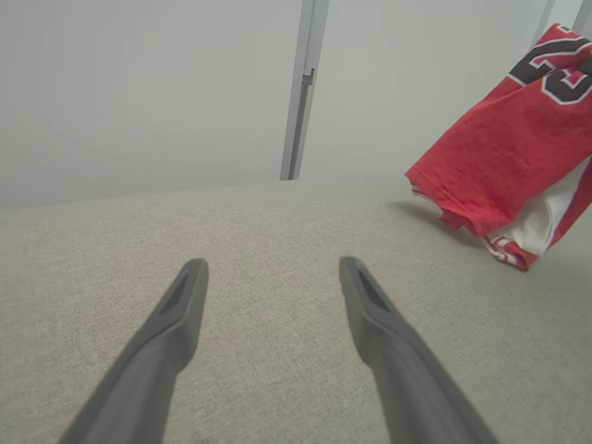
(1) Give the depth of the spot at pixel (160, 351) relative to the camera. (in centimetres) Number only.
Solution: 6.5
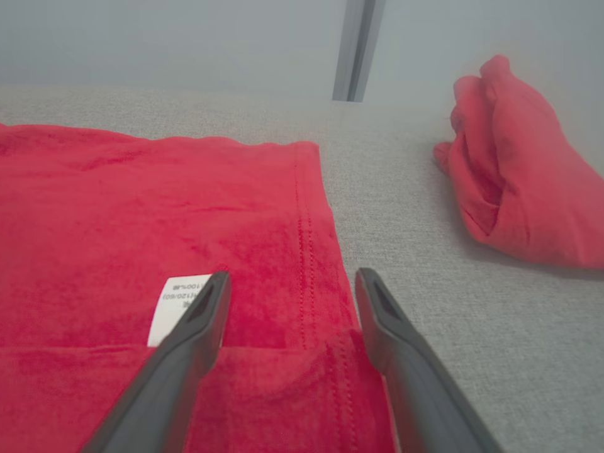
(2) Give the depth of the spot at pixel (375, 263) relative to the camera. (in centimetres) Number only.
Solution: 15.8
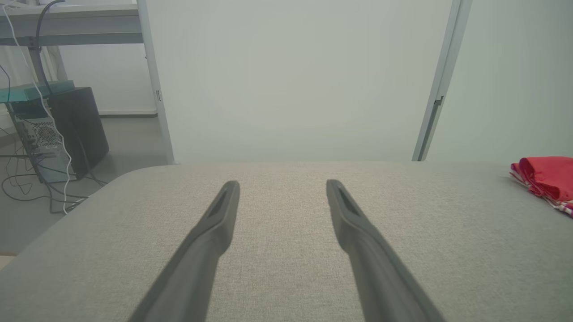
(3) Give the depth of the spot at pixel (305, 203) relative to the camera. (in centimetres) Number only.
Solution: 36.3
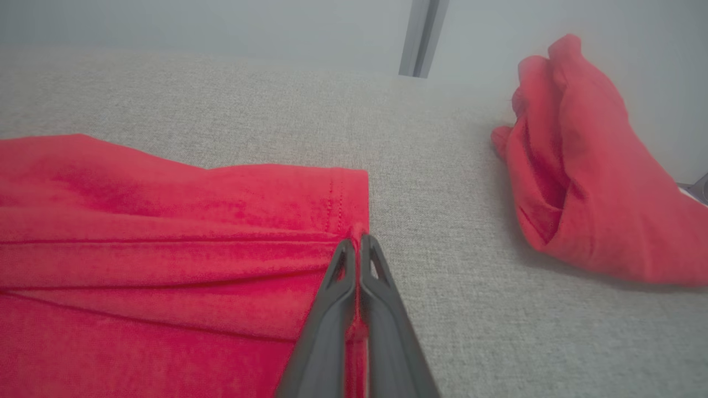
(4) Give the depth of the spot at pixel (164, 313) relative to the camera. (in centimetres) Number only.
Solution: 9.3
